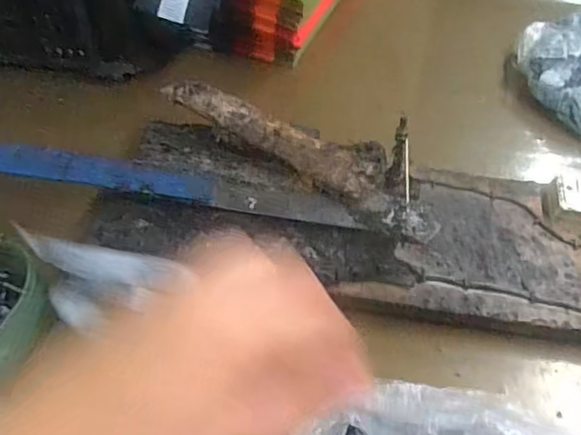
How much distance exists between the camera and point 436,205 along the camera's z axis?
1.532ft

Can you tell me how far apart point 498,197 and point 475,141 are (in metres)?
0.126

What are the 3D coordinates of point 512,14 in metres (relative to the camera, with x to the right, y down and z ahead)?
(0.321, -0.294, 0.740)

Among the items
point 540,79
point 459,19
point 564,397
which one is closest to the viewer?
point 564,397

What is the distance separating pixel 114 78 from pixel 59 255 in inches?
12.22

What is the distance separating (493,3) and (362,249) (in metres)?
0.546

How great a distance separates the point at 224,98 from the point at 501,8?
1.619ft

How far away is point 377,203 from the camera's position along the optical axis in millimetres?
408

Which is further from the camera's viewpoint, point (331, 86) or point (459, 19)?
point (459, 19)

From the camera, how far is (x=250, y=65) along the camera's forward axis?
664mm

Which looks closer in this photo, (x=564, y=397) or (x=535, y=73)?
(x=564, y=397)

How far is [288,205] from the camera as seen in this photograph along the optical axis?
432 millimetres

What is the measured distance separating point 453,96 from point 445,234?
257 mm

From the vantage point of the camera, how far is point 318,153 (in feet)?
1.436

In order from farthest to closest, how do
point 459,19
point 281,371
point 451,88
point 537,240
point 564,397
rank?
1. point 459,19
2. point 451,88
3. point 537,240
4. point 564,397
5. point 281,371

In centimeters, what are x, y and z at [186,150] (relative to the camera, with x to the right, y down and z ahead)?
(-9.5, -6.2, 51.0)

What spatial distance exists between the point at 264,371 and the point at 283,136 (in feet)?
0.963

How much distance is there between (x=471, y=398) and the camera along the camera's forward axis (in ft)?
0.962

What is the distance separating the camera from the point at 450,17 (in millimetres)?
753

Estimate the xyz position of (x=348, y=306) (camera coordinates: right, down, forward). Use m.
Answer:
(0.045, 0.067, 0.409)

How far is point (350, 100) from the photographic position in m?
0.620

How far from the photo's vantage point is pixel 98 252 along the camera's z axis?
40.9 cm
